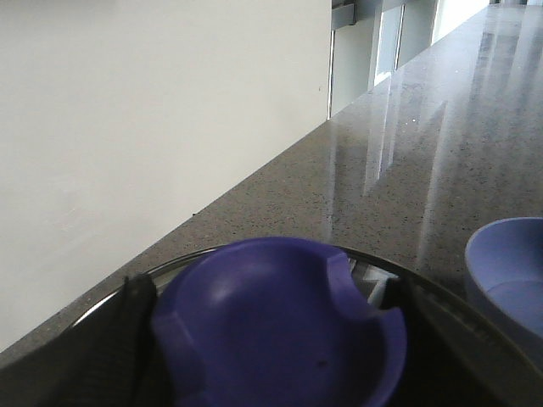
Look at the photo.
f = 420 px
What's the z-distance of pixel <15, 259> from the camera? 31.6 cm
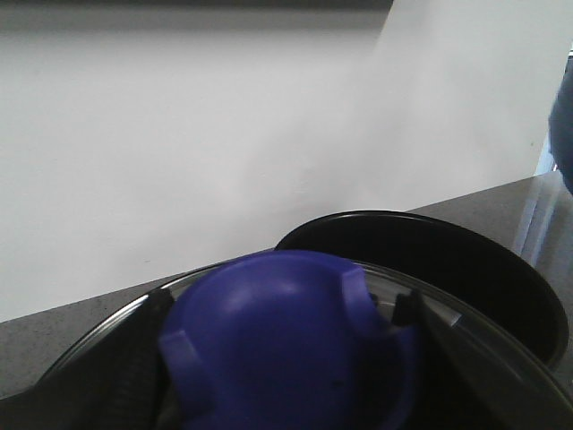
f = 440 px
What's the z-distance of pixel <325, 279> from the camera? 10.1 cm
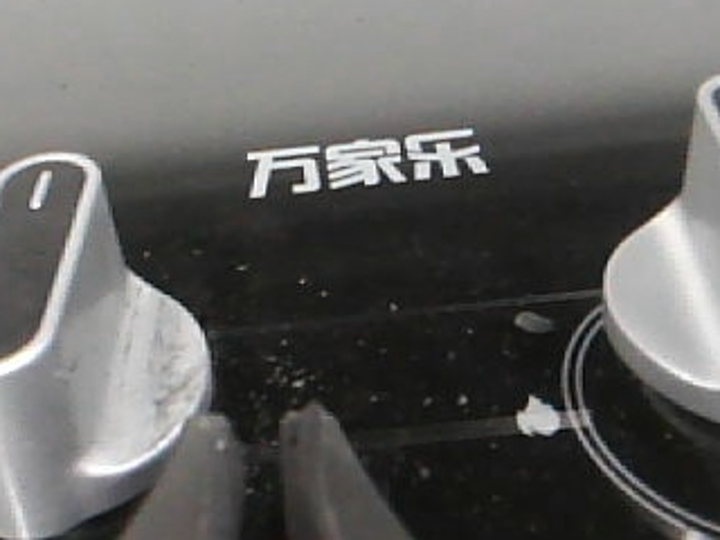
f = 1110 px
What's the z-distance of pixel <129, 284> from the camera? 16.4 cm
